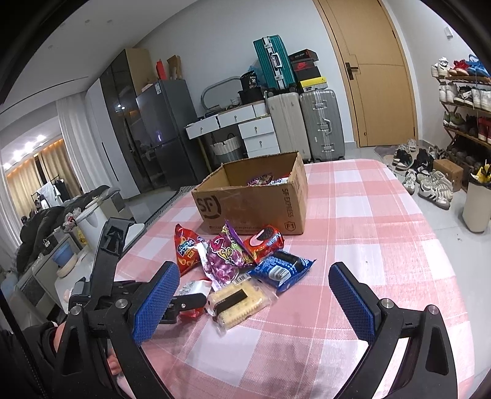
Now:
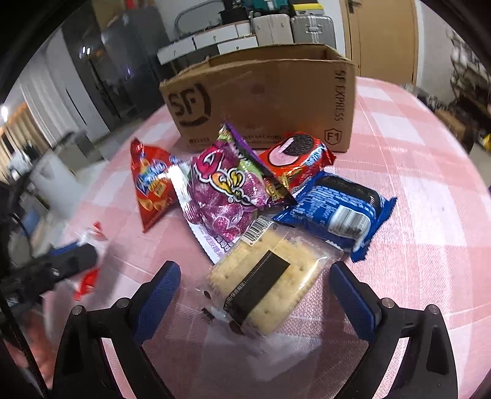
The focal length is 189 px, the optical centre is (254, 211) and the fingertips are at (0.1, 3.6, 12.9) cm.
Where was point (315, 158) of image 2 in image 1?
[272, 241]
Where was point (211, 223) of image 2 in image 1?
[216, 273]
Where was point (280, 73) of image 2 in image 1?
[254, 193]
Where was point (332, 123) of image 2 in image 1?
[287, 218]
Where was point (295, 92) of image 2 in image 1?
[263, 203]
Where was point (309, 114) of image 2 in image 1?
[273, 215]
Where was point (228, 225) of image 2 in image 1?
[223, 274]
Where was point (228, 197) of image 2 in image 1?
[225, 261]
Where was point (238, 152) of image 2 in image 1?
[231, 239]
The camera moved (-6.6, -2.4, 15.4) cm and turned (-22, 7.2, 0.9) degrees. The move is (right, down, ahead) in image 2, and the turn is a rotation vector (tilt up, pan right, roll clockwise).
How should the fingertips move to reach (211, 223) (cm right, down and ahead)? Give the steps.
In image 1: (216, 273)
Lens distortion: too large to triangulate
Depth by eye ≈ 15.2 cm
Right of the camera = (x − centre x) × depth ÷ focal length = (211 − 254) × 15.2 ÷ 189 = -3.5 cm
Down from the camera = (y − centre y) × depth ÷ focal length = (223 − 211) × 15.2 ÷ 189 = 1.0 cm
Offset = (right, down, depth) − fingertips = (-3.5, 1.0, 15.2) − (0.1, 3.6, 12.9) = (-3.6, -2.6, 2.3) cm
Would closing now pinch that exact spot? no
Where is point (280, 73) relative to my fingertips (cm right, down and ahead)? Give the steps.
In image 1: (254, 193)
Lens distortion: too large to triangulate
Depth by eye ≈ 14.2 cm
Right of the camera ≈ 2.5 cm
Down from the camera ≈ -13.1 cm
Offset = (right, down, depth) − fingertips = (2.5, -13.1, 14.2) − (0.1, 3.6, 12.9) = (2.4, -16.7, 1.3) cm
Would closing now pinch that exact spot? no
